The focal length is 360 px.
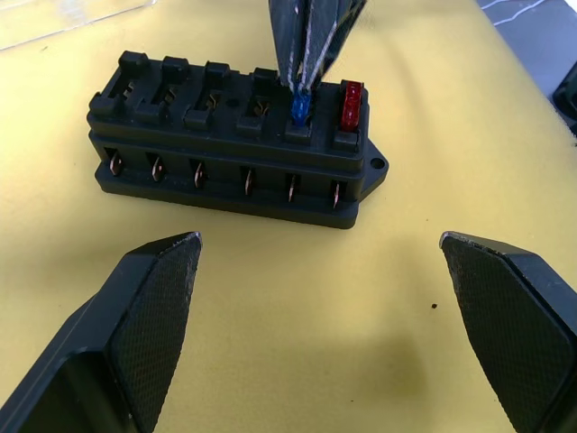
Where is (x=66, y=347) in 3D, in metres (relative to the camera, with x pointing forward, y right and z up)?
(0.055, -0.035, -0.021)

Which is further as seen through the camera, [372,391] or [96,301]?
[372,391]

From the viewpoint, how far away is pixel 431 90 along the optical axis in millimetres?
165

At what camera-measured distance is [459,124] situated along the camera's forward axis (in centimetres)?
15.4

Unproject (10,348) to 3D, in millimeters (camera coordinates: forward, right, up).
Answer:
(100, -80, -39)

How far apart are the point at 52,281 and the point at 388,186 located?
120mm

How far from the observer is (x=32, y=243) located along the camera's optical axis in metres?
0.118

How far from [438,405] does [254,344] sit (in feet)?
0.174

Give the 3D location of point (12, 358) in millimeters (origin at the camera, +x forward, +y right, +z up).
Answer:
(99, -78, -41)

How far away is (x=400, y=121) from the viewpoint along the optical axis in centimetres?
15.3

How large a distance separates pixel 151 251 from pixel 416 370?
7.9cm

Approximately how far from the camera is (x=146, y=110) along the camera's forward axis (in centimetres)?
11.2

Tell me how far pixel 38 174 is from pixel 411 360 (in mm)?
146

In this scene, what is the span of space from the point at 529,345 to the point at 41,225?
0.472 ft

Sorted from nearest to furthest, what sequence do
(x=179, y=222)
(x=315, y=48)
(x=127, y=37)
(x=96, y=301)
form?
(x=96, y=301)
(x=315, y=48)
(x=179, y=222)
(x=127, y=37)

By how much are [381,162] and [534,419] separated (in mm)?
90

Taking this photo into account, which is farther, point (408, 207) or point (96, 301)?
point (408, 207)

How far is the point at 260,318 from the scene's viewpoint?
0.107 m

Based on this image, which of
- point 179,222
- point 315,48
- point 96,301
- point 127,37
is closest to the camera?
point 96,301

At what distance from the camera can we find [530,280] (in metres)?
0.067

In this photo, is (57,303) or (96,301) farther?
(57,303)

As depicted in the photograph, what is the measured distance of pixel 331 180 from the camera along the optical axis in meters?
0.115

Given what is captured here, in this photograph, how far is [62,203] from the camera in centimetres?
12.7
